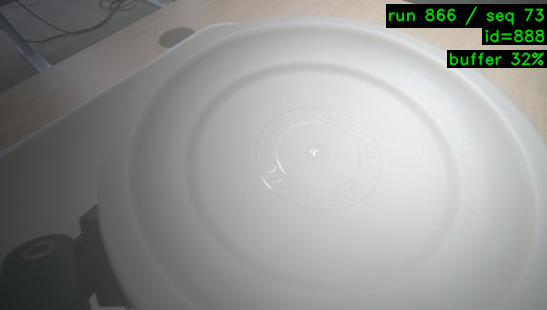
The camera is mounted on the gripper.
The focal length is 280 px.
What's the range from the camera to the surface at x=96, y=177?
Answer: Depth: 18.9 centimeters.
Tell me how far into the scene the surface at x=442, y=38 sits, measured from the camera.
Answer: Around 33.7 centimeters.
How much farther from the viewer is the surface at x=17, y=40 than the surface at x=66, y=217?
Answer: Something like 123.5 centimeters.
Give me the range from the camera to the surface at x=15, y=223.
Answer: Roughly 16.4 centimeters.
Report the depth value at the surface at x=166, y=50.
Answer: 35.3 centimeters, roughly.
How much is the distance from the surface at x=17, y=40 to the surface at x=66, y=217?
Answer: I'd say 181.2 centimeters.
